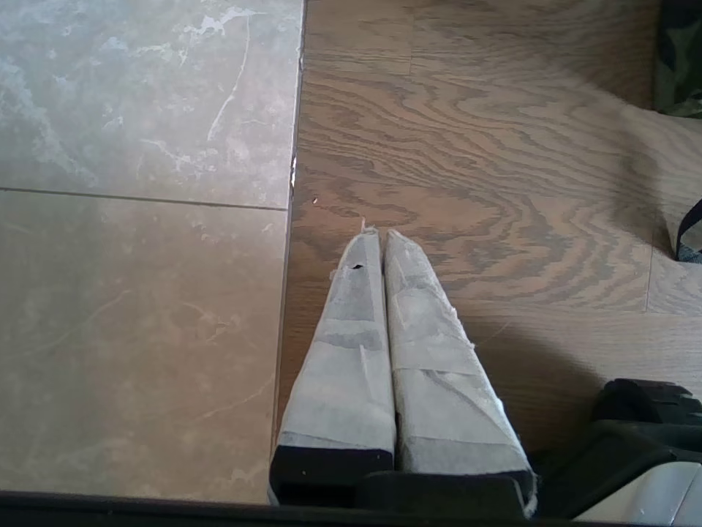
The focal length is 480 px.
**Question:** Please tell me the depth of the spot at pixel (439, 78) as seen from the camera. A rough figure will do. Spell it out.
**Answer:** Twenty-two inches.

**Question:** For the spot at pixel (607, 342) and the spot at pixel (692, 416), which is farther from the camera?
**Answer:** The spot at pixel (607, 342).

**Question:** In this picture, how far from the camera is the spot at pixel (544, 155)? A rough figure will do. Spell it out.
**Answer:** Twenty-three inches.

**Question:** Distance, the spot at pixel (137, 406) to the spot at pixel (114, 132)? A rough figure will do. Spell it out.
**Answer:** Thirteen inches.

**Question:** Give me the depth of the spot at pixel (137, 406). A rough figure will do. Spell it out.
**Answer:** Twenty-two inches.

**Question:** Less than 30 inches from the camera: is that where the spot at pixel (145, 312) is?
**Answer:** Yep.

